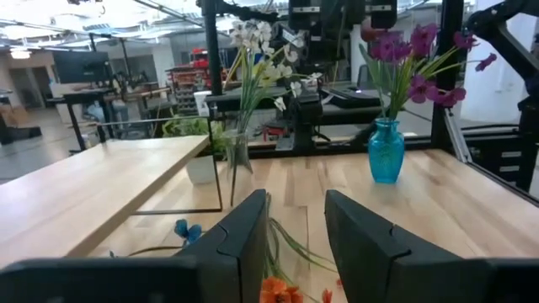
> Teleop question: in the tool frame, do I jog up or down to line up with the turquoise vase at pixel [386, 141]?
down
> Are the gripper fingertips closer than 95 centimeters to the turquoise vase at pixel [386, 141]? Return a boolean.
true
